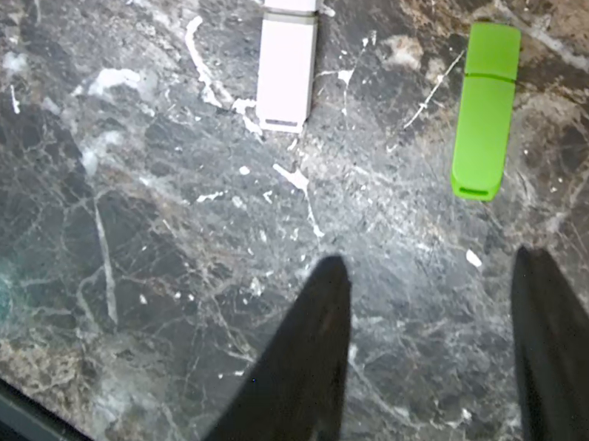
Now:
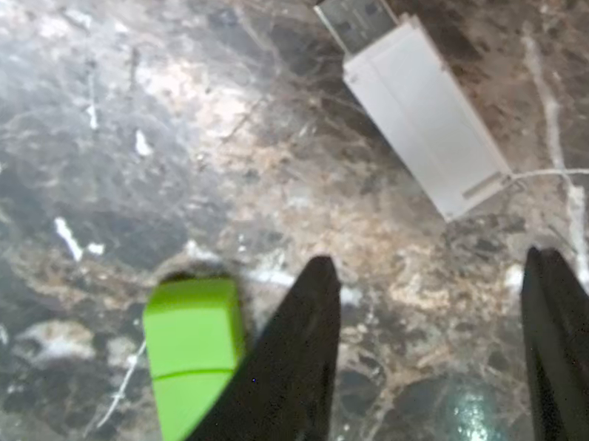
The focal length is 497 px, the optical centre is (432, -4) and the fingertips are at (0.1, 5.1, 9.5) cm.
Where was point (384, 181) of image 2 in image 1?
out of view
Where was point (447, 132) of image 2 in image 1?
out of view
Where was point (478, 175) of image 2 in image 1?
out of view
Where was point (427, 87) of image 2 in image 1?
out of view
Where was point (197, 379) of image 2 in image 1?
[494, 82]
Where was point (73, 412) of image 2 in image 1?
[393, 111]
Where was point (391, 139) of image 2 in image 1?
out of view
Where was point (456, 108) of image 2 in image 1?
out of view
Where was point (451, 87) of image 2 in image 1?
out of view
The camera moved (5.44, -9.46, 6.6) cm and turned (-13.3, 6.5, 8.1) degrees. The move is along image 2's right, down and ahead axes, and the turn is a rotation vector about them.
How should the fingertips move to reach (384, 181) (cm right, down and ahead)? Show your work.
In image 1: out of view, so can't triangulate
Estimated depth: about 11.3 cm
Right of the camera: about -1.1 cm
Down from the camera: about 3.9 cm
Offset = (right, down, depth) - fingertips = (-1.1, 3.9, 11.3) - (0.1, 5.1, 9.5) = (-1.2, -1.2, 1.8) cm
Between the fingers? no
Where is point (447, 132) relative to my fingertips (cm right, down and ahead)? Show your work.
In image 1: out of view, so can't triangulate
Estimated depth: about 10.3 cm
Right of the camera: about 0.3 cm
Down from the camera: about 2.6 cm
Offset = (right, down, depth) - fingertips = (0.3, 2.6, 10.3) - (0.1, 5.1, 9.5) = (0.2, -2.5, 0.8) cm
Between the fingers? no
